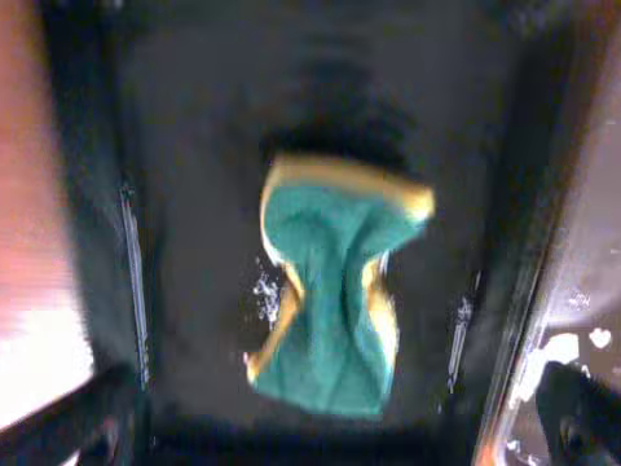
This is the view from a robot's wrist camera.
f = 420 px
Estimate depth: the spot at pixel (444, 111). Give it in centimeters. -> 18.7 centimeters
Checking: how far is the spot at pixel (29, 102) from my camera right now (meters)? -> 0.199 meters
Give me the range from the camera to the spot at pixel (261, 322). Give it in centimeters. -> 23.1 centimeters
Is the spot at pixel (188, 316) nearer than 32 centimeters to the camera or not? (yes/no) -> Yes
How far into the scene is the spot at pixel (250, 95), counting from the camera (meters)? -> 0.190 meters
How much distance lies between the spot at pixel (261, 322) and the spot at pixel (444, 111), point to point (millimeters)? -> 142 millimeters
